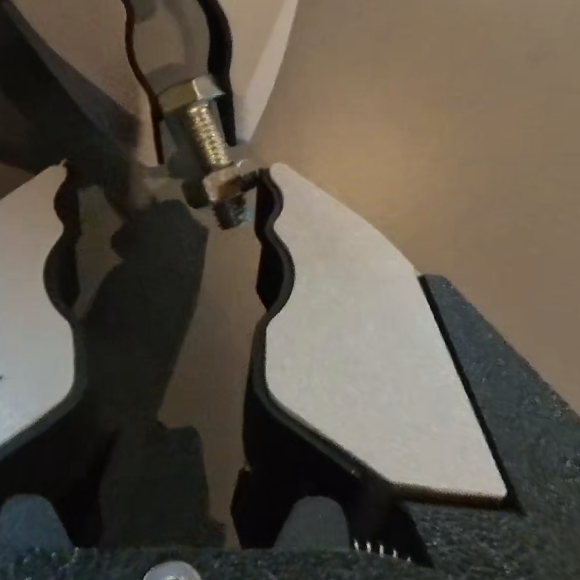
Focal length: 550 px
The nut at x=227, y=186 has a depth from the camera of 12.7cm.
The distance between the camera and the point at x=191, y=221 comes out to 15.3cm.
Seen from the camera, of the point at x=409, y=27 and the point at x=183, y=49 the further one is the point at x=409, y=27.
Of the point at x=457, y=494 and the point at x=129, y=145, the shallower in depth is the point at x=457, y=494.
